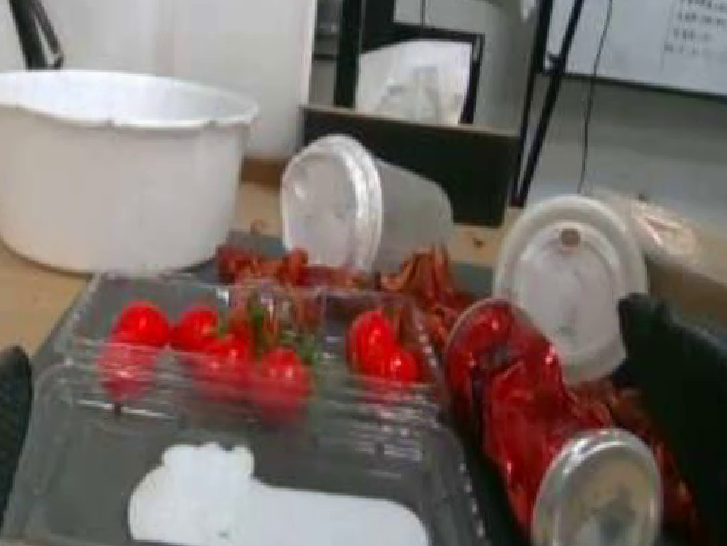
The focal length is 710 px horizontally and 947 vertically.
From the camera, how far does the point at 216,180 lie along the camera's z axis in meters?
0.506

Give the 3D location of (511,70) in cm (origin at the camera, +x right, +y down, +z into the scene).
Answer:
(55.0, -56.7, 278.7)

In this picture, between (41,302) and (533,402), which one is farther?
(41,302)

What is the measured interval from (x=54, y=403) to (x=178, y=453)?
0.211ft

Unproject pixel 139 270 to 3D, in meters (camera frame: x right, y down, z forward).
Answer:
(-0.155, -0.001, 0.482)

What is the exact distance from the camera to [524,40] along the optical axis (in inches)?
107.83

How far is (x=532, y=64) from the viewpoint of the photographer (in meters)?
2.652

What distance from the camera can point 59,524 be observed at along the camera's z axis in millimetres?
256

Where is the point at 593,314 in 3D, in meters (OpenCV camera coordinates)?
(0.130, 0.018, 0.430)

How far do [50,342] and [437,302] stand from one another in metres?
0.247

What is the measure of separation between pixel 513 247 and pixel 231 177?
0.208m

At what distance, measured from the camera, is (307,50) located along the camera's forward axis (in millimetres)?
778

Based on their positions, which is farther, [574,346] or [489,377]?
[574,346]

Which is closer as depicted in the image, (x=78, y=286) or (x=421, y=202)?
(x=78, y=286)

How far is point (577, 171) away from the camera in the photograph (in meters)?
3.001

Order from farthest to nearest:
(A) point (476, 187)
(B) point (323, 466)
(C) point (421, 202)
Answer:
1. (A) point (476, 187)
2. (C) point (421, 202)
3. (B) point (323, 466)

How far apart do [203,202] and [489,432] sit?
26.2 cm

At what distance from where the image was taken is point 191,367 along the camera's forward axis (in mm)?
340

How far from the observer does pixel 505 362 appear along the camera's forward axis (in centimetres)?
35.1

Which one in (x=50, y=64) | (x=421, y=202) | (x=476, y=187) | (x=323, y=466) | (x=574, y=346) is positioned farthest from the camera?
(x=476, y=187)

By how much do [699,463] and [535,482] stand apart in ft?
0.620

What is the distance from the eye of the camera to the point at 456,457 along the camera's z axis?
32.3 centimetres

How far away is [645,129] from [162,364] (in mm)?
2962
